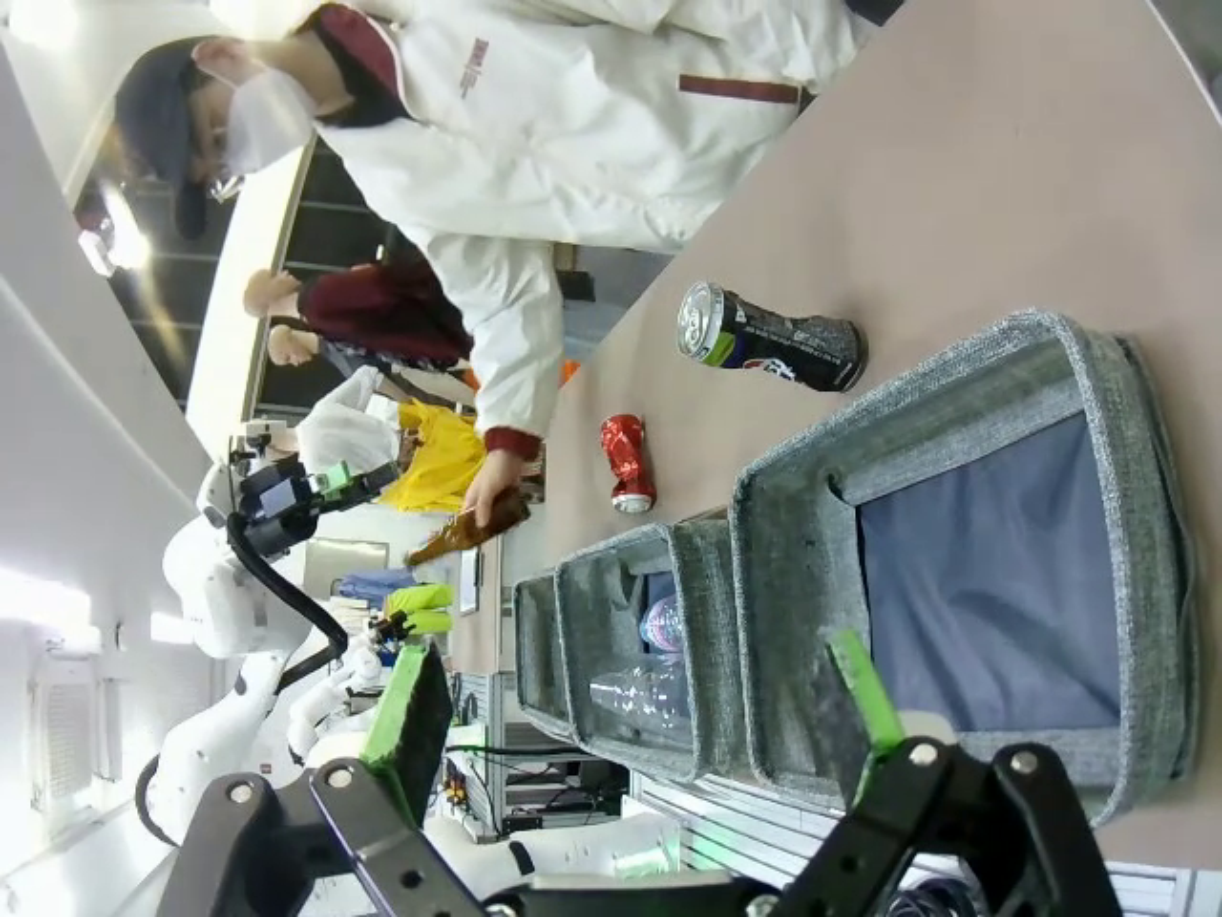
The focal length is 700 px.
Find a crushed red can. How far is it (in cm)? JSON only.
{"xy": [634, 495], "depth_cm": 82.5}
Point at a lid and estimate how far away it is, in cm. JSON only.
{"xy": [701, 304], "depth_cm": 46.3}
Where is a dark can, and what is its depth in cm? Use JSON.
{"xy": [816, 352], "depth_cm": 47.1}
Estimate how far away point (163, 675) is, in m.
3.457
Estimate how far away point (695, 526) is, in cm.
56.8
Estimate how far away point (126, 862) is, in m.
2.398
